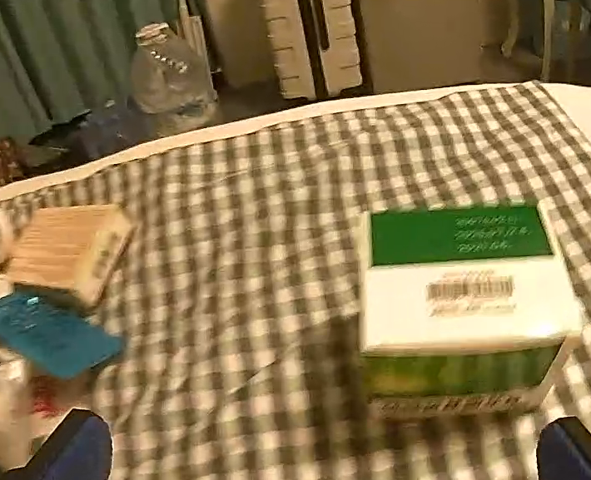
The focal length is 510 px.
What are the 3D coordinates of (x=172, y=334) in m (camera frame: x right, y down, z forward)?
(-0.077, 0.058, 0.311)

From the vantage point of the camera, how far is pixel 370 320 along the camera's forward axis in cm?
19.0

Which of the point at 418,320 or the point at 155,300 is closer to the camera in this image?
the point at 418,320

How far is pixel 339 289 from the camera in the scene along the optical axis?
0.306 meters

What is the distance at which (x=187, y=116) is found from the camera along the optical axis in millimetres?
1536

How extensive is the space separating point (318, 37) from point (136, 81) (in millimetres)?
577

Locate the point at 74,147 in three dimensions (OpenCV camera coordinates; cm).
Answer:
(-86.2, -36.5, 184.9)

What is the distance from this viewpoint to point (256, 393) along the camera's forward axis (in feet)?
0.871

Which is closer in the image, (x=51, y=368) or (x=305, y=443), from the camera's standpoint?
(x=305, y=443)

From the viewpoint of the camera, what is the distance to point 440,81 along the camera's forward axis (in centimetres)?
165.0

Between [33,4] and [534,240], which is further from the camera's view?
[33,4]

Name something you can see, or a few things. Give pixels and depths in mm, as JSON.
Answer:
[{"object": "green-and-white carton", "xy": [459, 308], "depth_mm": 186}]

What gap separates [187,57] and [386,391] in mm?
1461

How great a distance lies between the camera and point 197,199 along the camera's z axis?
1.188 ft

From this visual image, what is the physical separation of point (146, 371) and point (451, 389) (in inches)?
7.22

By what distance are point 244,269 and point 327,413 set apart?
11.5 centimetres

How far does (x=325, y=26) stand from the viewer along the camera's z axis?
1.491 m

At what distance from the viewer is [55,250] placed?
0.345 meters
